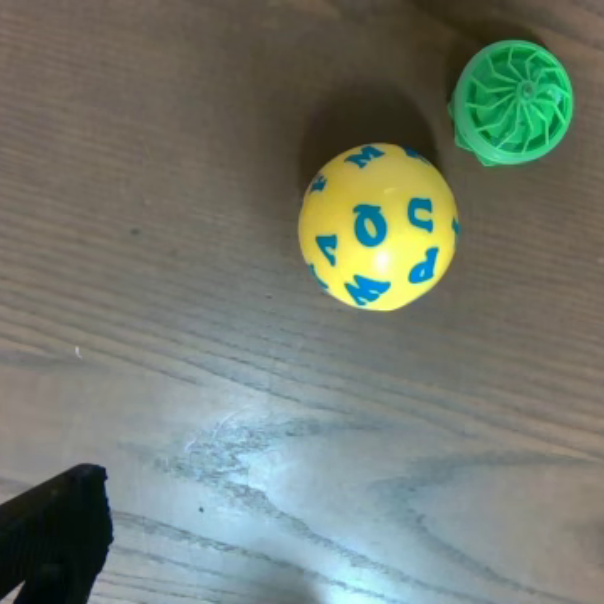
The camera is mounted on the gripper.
the round green ribbed toy at [512, 99] breadth (inches): 2.0
